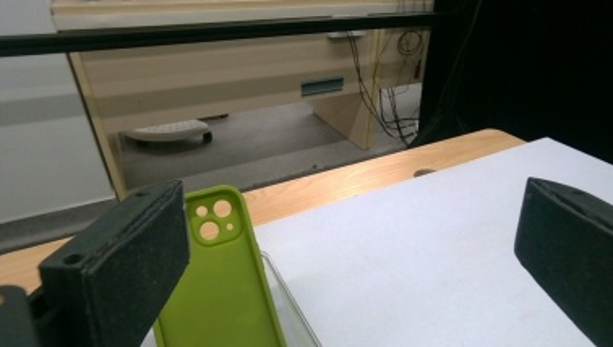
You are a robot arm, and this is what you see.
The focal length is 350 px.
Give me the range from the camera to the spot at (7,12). around 0.971 metres
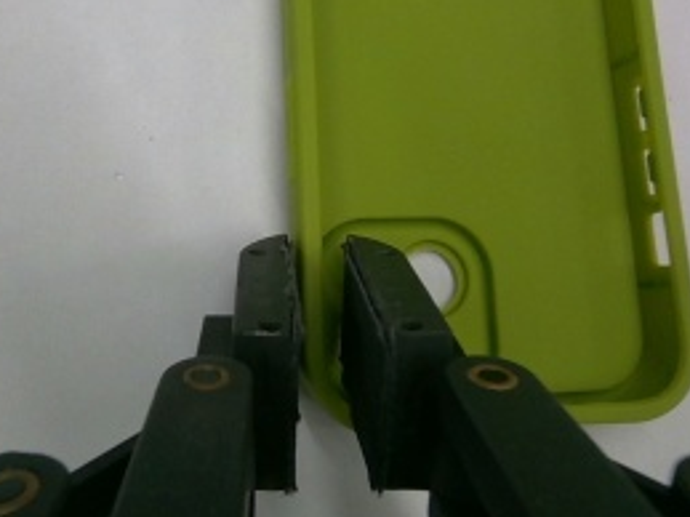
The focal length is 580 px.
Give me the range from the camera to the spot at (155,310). around 0.106 metres
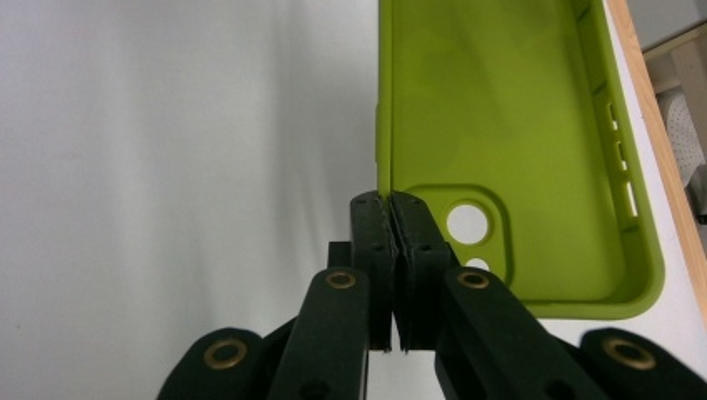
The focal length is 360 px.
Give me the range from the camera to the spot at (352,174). around 0.186 metres
